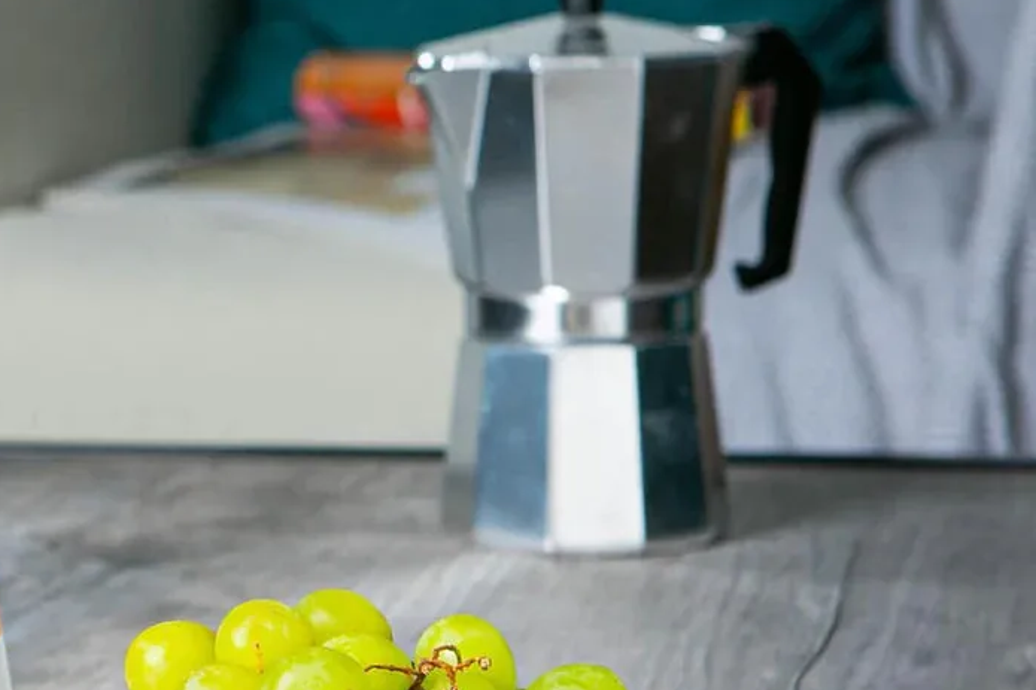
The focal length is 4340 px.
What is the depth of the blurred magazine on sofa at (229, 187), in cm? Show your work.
Edge pixels: (45, 199), (449, 259)
Actual span ≈ 22.7 cm
Span in the image = √((449 - 45)² + (259 - 199)²) = 408 px
Depth = focal length × actual span / span in the image = 4340 × 22.7 / 408 = 241.5 cm
